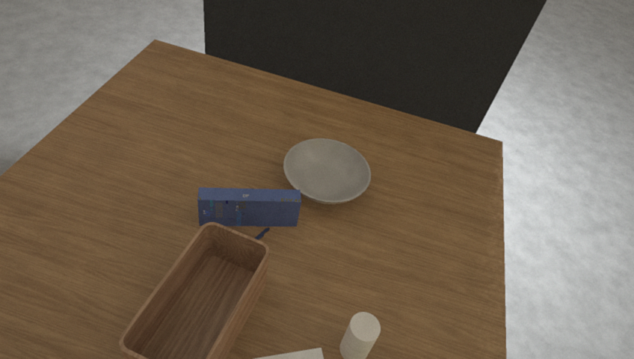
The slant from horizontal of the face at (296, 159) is 49°.
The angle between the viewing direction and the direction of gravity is 44°.
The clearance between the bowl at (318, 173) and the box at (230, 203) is 1.5 cm.
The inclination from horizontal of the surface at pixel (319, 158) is 37°.
